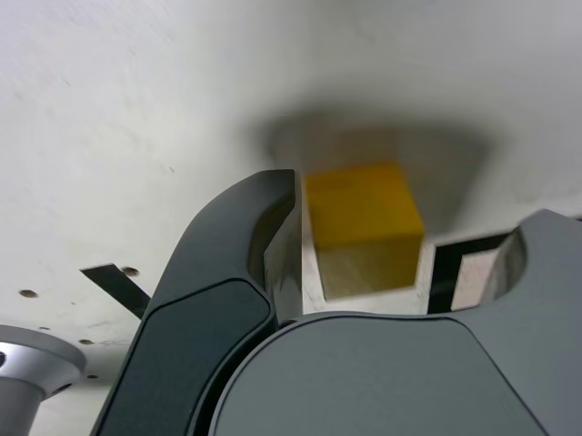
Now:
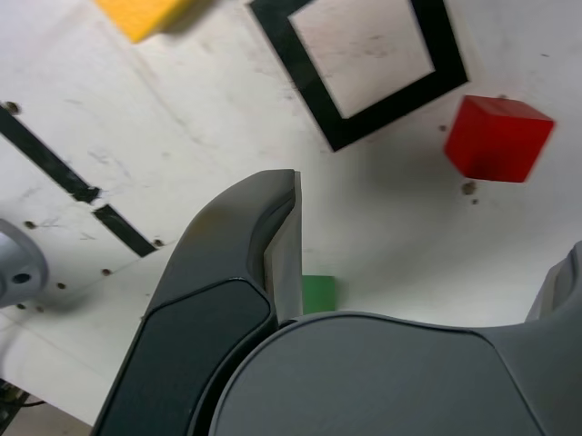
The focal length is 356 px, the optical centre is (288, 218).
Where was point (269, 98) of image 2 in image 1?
[409, 295]
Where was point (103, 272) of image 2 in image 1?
hidden
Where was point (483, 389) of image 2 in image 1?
on the gripper
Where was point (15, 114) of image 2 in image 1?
[132, 276]
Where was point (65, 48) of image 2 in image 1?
hidden
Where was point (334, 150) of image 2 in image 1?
hidden
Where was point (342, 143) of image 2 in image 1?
hidden
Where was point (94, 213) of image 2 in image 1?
hidden
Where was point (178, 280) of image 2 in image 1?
on the gripper
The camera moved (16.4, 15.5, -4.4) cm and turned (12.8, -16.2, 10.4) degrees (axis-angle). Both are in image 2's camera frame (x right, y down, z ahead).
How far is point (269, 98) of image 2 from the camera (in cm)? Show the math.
Match in image 1: (409, 295)
Lens distortion: small
With the camera's turn undone = (409, 295) rotated by (-12.8, 16.2, -10.4) degrees = (577, 365)
Shift in x = 577 - 269 = 308 px
Pixels from centre = 577 - 288 = 289 px
Depth = (focal length * move right - pixels from centre * move ahead) / shift = (356 * 16.4 - 289 * (-4.4)) / 308 = (5838.4 - (-1271.6)) / 308 = 7110 / 308 = 23.1 cm
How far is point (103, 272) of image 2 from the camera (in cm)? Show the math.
Match in image 1: hidden, so can't triangulate
Depth: about 31.9 cm
